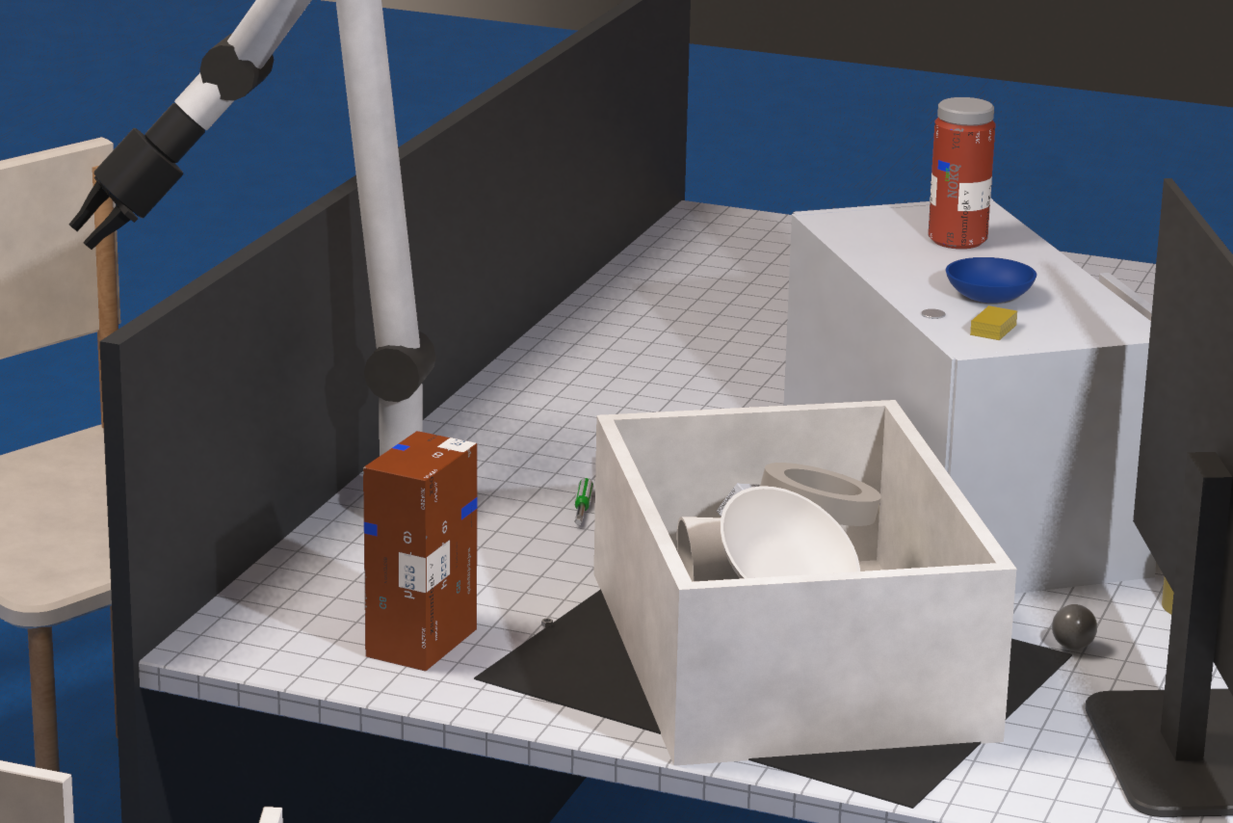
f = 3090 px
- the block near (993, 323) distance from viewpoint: 9.8 ft
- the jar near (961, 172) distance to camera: 10.5 ft
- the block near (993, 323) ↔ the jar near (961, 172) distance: 0.9 ft
